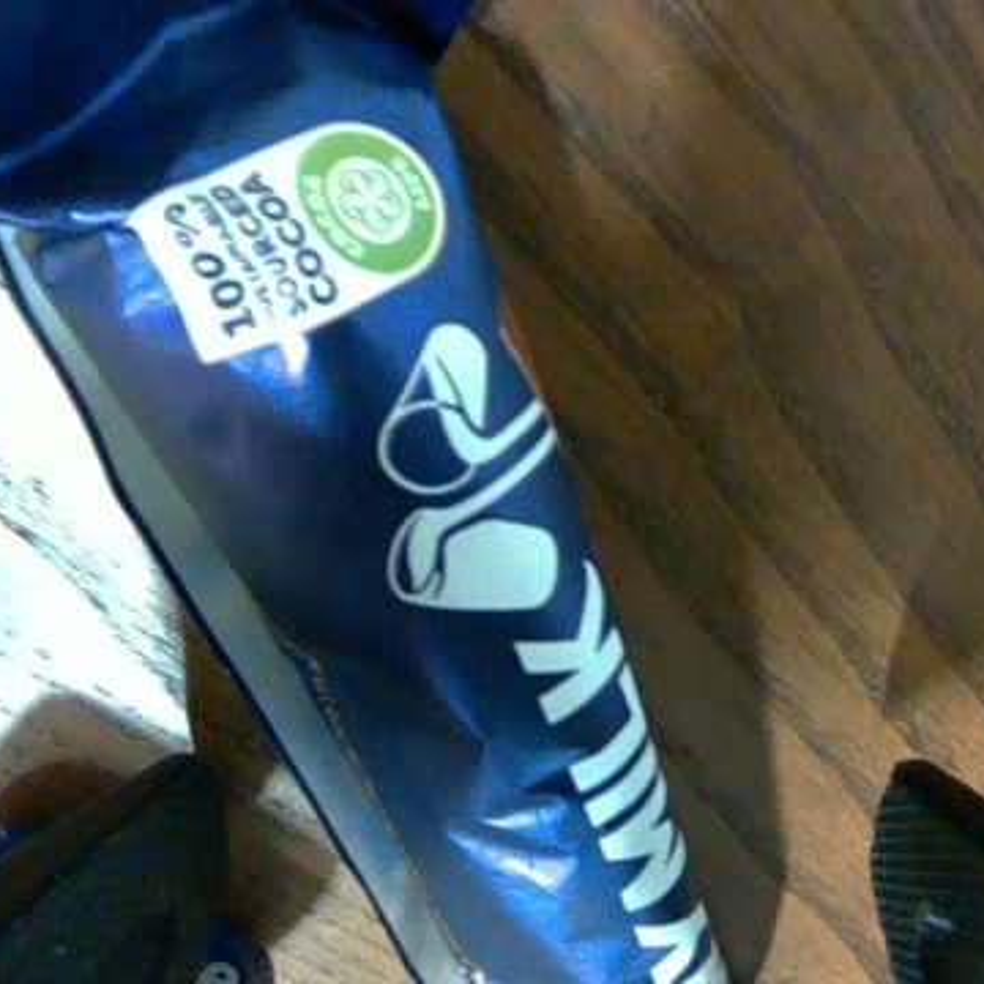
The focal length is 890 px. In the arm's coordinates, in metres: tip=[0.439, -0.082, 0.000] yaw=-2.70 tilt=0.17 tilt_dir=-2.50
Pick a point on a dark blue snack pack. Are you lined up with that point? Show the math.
Dark blue snack pack: at (203, 176)
Going straight down, the gripper lands at: (533, 807)
Offset right in the image ≈ -0.021 m
Offset up in the image ≈ 0.065 m
Image right, in the arm's axes = (cos(yaw), sin(yaw)) = (cos(-2.70), sin(-2.70)) = (-0.904, -0.427)
Image up, in the arm's axes = (-sin(yaw), cos(yaw)) = (0.427, -0.904)
Move = offset right * image right + offset up * image up = -0.021 * (-0.904, -0.427) + 0.065 * (0.427, -0.904) = (0.047, -0.050) m
Goal = tip + move = (0.439, -0.082) + (0.047, -0.050) = (0.486, -0.132) m
Distance to move = sqrt(0.047^2 + (-0.050)^2) = 0.069 m
Lined up (within 0.02 m)? 0.069 >= 0.02, so no
